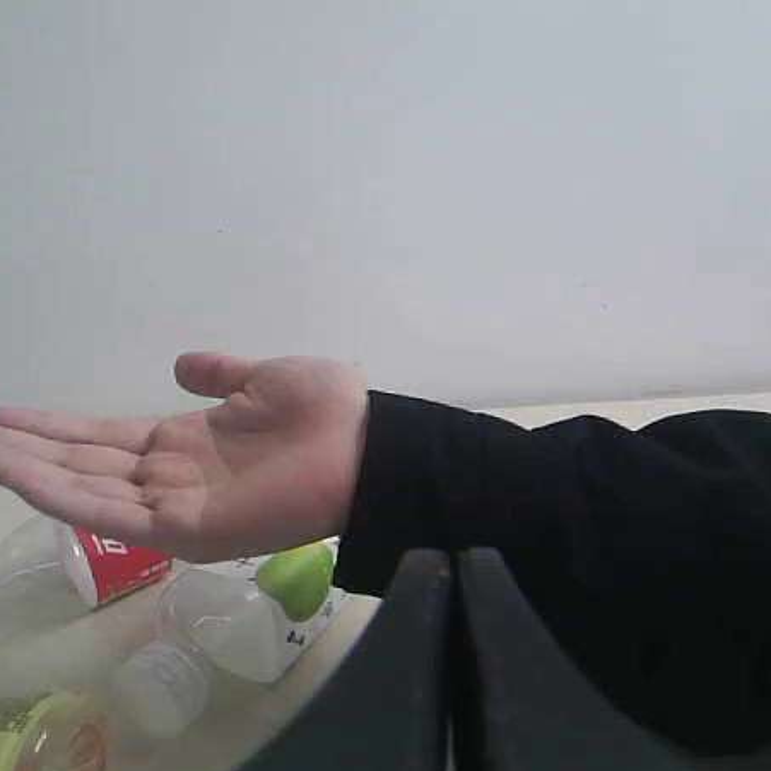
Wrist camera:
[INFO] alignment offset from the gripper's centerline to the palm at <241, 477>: Left by 73 mm, down by 71 mm.
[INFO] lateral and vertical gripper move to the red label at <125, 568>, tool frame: Left by 184 mm, down by 206 mm.
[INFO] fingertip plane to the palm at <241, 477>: 176 mm.
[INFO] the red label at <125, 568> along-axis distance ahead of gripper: 326 mm.
